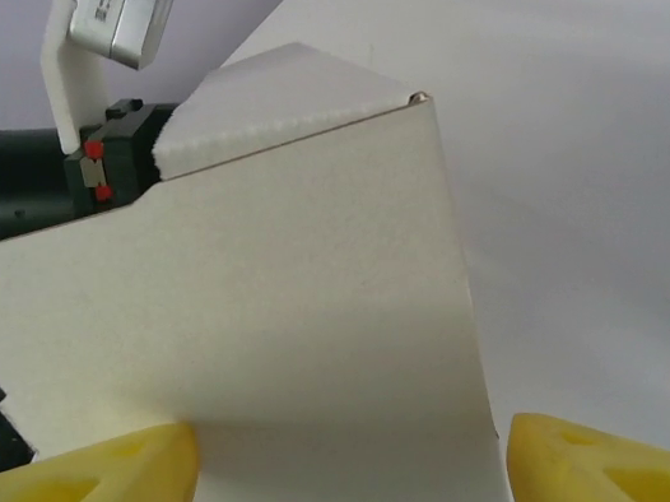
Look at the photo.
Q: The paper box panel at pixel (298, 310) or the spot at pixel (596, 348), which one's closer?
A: The paper box panel at pixel (298, 310)
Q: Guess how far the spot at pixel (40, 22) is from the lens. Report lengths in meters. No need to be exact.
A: 0.56 metres
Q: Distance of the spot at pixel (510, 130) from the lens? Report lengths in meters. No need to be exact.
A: 0.36 metres
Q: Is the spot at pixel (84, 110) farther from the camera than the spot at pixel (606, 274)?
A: Nope
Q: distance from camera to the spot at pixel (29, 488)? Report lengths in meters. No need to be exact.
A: 0.07 metres
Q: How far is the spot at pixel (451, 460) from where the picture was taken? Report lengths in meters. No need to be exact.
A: 0.10 metres
